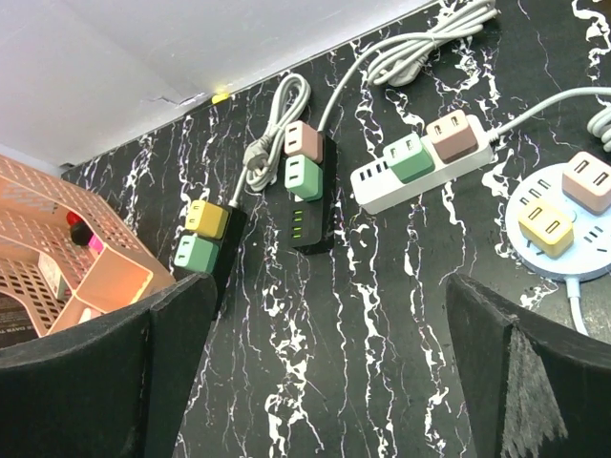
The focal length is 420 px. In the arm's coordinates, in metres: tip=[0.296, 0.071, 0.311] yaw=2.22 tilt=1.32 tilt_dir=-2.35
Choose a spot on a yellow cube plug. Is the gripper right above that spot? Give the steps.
Yellow cube plug: pixel (546, 229)
Going straight down, the gripper lands at: (487, 360)
Error right in the picture ~ 0.074 m
Error up in the picture ~ 0.091 m
Picture right, in the arm's axes = (cos(yaw), sin(yaw)) = (cos(2.22), sin(2.22)) = (-0.605, 0.797)
Picture up, in the arm's axes = (-sin(yaw), cos(yaw)) = (-0.797, -0.605)
Move = error right * picture right + error up * picture up = 0.074 * (-0.605, 0.797) + 0.091 * (-0.797, -0.605) = (-0.117, 0.004) m
New position = tip + move = (0.296, 0.071) + (-0.117, 0.004) = (0.179, 0.075) m
Distance to move = sqrt((-0.117)**2 + 0.004**2) = 0.117 m
Lined up (within 0.02 m)? 0.117 >= 0.02, so no
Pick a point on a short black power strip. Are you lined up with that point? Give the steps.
Short black power strip: pixel (311, 229)
Going straight down, the gripper lands at: (487, 360)
Error right in the picture ~ -0.177 m
Error up in the picture ~ 0.160 m
Picture right, in the arm's axes = (cos(yaw), sin(yaw)) = (cos(2.22), sin(2.22)) = (-0.605, 0.797)
Picture up, in the arm's axes = (-sin(yaw), cos(yaw)) = (-0.797, -0.605)
Move = error right * picture right + error up * picture up = -0.177 * (-0.605, 0.797) + 0.160 * (-0.797, -0.605) = (-0.020, -0.238) m
New position = tip + move = (0.296, 0.071) + (-0.020, -0.238) = (0.276, -0.167) m
Distance to move = sqrt((-0.020)**2 + (-0.238)**2) = 0.239 m
Lined up (within 0.02 m)? 0.239 >= 0.02, so no
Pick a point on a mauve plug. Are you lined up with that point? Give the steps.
Mauve plug: pixel (305, 140)
Going straight down, the gripper lands at: (487, 360)
Error right in the picture ~ -0.161 m
Error up in the picture ~ 0.255 m
Picture right, in the arm's axes = (cos(yaw), sin(yaw)) = (cos(2.22), sin(2.22)) = (-0.605, 0.797)
Picture up, in the arm's axes = (-sin(yaw), cos(yaw)) = (-0.797, -0.605)
Move = error right * picture right + error up * picture up = -0.161 * (-0.605, 0.797) + 0.255 * (-0.797, -0.605) = (-0.106, -0.283) m
New position = tip + move = (0.296, 0.071) + (-0.106, -0.283) = (0.190, -0.212) m
Distance to move = sqrt((-0.106)**2 + (-0.283)**2) = 0.302 m
Lined up (within 0.02 m)? 0.302 >= 0.02, so no
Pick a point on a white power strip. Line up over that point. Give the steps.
White power strip: pixel (368, 186)
Going straight down, the gripper lands at: (487, 360)
Error right in the picture ~ -0.100 m
Error up in the picture ~ 0.198 m
Picture right, in the arm's axes = (cos(yaw), sin(yaw)) = (cos(2.22), sin(2.22)) = (-0.605, 0.797)
Picture up, in the arm's axes = (-sin(yaw), cos(yaw)) = (-0.797, -0.605)
Move = error right * picture right + error up * picture up = -0.100 * (-0.605, 0.797) + 0.198 * (-0.797, -0.605) = (-0.097, -0.199) m
New position = tip + move = (0.296, 0.071) + (-0.097, -0.199) = (0.199, -0.128) m
Distance to move = sqrt((-0.097)**2 + (-0.199)**2) = 0.221 m
Already lined up (within 0.02 m)? 0.221 >= 0.02, so no
